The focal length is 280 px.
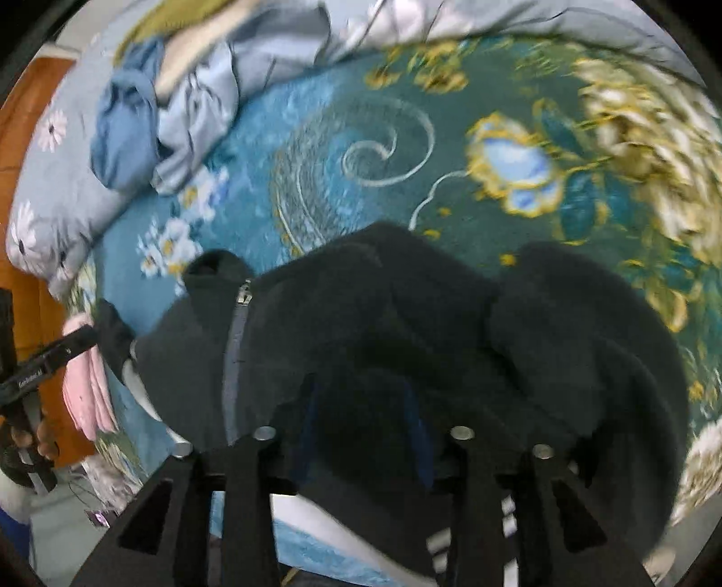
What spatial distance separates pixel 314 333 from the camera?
0.163 m

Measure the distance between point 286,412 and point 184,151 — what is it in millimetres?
304

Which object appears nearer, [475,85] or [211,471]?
[211,471]

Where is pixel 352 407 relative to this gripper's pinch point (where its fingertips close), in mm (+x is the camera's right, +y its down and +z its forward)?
(-5, 14, 12)

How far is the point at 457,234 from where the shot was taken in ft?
0.570

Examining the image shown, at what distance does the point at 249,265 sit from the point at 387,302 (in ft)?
0.465

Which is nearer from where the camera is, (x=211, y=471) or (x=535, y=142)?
(x=211, y=471)

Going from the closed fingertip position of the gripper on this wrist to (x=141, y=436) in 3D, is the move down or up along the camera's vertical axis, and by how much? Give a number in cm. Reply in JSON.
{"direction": "down", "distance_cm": 20.5}

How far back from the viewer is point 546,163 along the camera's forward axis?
14.4 cm

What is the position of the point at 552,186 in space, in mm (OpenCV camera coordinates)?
(134, -87, 145)

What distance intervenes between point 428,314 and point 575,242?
121mm

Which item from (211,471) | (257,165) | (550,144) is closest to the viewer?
(211,471)

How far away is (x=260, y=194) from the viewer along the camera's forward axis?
0.227 metres

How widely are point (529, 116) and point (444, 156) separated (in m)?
0.083

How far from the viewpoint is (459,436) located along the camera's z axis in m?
0.071

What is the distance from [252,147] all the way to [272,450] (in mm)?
269

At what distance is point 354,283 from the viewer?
0.166 meters

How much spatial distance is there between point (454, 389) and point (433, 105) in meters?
0.204

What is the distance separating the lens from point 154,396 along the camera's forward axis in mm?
210

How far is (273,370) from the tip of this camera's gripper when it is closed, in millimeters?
65

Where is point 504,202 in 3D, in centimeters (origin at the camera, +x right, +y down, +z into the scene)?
(9.7, -7.4, 15.9)

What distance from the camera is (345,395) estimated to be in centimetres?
14.5

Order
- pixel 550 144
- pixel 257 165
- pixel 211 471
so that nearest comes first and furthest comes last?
pixel 211 471
pixel 550 144
pixel 257 165

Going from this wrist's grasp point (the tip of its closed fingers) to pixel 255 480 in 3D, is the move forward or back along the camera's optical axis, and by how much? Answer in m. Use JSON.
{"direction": "back", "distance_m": 0.072}

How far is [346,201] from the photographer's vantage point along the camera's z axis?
200mm

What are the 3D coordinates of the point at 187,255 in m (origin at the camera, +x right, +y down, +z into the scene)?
(-0.195, -0.063, 0.265)

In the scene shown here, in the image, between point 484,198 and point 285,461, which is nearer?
point 285,461
